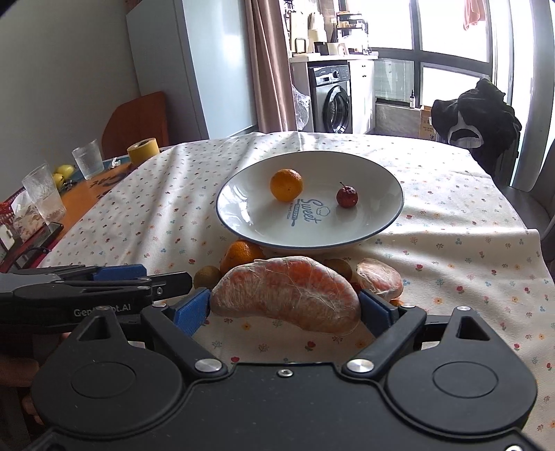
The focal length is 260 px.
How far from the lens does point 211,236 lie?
0.284 m

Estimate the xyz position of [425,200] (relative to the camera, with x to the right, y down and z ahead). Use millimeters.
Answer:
(180, -37, 296)

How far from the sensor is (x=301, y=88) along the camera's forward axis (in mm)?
1492

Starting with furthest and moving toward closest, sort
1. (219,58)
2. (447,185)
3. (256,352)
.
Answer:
(219,58) → (447,185) → (256,352)

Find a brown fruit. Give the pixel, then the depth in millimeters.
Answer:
[207, 277], 210 millimeters

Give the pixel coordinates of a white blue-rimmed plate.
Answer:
(364, 221)

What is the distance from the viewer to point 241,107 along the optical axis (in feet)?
3.701

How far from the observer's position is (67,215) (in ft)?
1.327

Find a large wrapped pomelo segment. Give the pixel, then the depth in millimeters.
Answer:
(288,295), 130 millimeters

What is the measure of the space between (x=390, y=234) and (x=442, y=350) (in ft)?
0.684

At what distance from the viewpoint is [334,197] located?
314 mm

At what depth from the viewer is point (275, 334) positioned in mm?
183

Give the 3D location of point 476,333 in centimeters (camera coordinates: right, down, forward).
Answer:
(6.5, 3.5, 6.5)

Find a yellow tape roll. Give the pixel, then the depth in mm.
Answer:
[142,151], 525 mm

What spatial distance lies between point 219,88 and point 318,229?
3.261 ft

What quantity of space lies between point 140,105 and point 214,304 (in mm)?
1281

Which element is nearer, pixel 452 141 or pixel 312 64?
pixel 452 141

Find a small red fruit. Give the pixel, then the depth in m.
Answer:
(346, 197), 0.286 m

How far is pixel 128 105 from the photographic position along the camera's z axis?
103.0 cm

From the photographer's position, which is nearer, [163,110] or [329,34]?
[163,110]

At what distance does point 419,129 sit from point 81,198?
2.695 metres

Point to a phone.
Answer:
(52, 228)

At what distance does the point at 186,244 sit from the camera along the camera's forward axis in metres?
0.277
